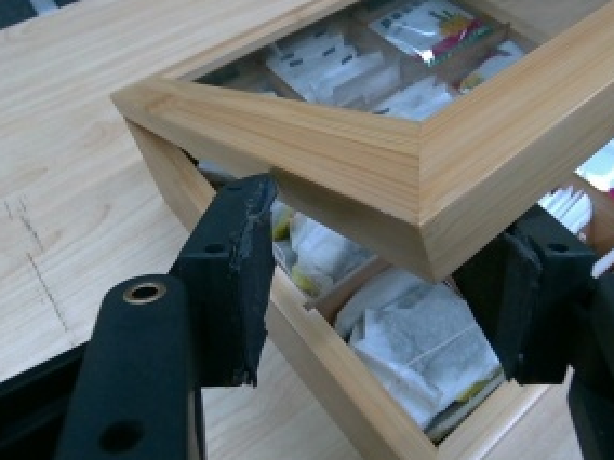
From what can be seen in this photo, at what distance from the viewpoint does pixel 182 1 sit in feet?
1.45

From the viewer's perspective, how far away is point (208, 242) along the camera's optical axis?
0.278ft

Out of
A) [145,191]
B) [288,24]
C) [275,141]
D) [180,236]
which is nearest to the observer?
[275,141]

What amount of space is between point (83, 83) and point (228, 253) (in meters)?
0.36

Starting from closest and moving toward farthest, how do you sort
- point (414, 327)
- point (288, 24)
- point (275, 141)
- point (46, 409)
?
point (46, 409)
point (275, 141)
point (414, 327)
point (288, 24)

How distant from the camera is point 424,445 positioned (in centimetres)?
15.5

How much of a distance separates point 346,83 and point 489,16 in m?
0.11

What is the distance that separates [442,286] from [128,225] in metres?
0.20

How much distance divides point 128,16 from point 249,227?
0.42 m

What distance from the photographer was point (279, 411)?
23.5 centimetres

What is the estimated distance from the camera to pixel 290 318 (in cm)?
18.3

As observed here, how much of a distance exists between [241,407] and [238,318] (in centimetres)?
17.2

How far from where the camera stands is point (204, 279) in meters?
0.08

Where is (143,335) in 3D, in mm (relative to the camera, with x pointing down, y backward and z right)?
(15, -67, -23)

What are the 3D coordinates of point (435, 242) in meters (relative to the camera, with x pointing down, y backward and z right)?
(0.002, -0.085, 0.024)

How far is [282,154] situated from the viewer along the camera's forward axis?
0.13m

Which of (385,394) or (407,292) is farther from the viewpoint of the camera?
(407,292)

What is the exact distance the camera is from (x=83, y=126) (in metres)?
0.35

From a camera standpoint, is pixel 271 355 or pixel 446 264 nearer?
pixel 446 264

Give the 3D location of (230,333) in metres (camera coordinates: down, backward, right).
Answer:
(0.018, -0.084, -0.013)

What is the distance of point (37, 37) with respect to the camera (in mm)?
420

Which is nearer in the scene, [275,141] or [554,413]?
[275,141]

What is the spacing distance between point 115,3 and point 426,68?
12.98 inches
